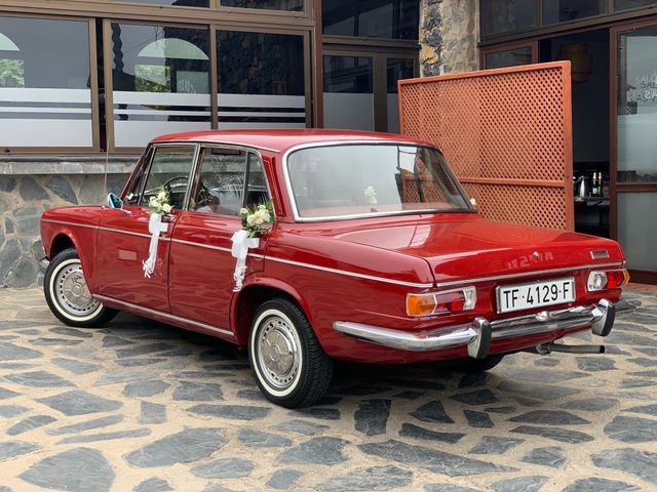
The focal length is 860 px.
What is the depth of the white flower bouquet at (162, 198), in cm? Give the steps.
Edge pixels: (163, 186), (162, 215)
Physical size ~ 19.4 cm
Size in the image = sqrt((163 - 162)**2 + (215 - 186)**2) = 29 px
Distance = focal length * physical size / size in the image = 860 * 19.4 / 29 = 575.3 cm
